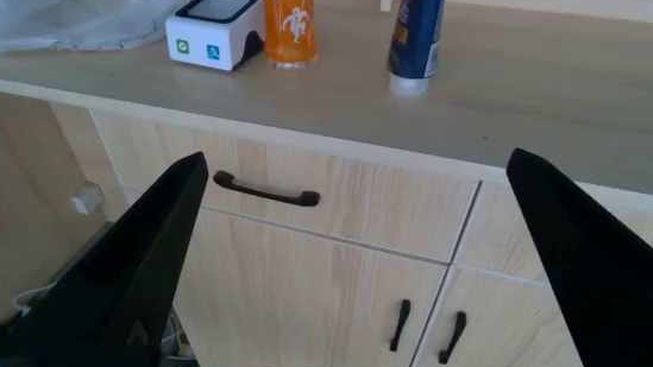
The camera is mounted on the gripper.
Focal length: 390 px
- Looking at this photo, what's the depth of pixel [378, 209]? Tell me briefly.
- 0.450 meters from the camera.
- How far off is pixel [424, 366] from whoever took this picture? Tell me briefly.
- Estimated at 0.688 meters.
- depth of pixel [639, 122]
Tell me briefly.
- I'd estimate 0.441 meters.
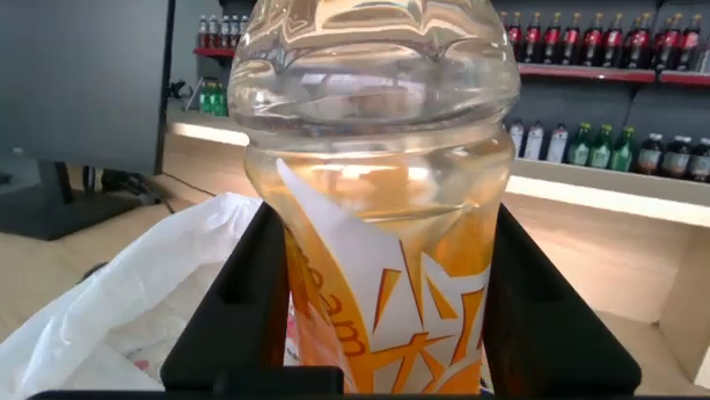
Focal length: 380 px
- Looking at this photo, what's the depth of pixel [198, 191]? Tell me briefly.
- 0.715 meters from the camera.
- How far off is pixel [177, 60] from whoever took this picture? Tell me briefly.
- Estimated at 2.419 meters.
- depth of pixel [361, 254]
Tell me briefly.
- I'd estimate 0.082 meters.
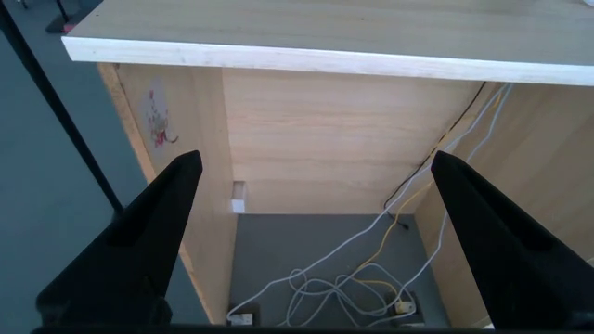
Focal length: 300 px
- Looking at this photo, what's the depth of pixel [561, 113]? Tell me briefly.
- 0.678 meters from the camera.
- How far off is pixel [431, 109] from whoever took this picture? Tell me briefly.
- Estimated at 0.897 meters.
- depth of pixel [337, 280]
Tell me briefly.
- I'd estimate 1.087 meters.
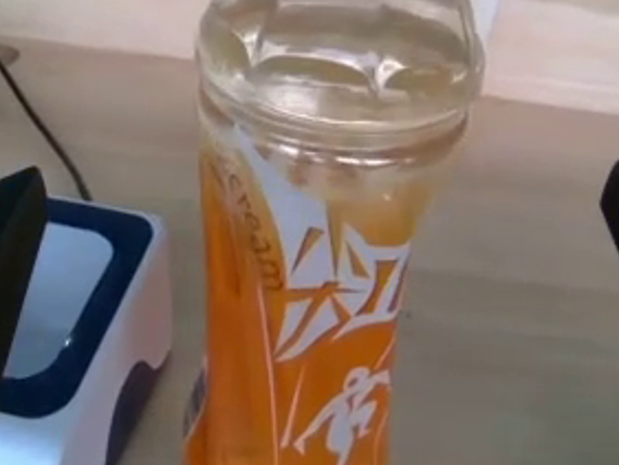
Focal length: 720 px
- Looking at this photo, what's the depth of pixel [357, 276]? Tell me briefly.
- 0.174 meters from the camera.
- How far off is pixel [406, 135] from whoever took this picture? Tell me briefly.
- Estimated at 0.149 meters.
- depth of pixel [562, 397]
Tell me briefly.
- I'd estimate 0.321 meters.
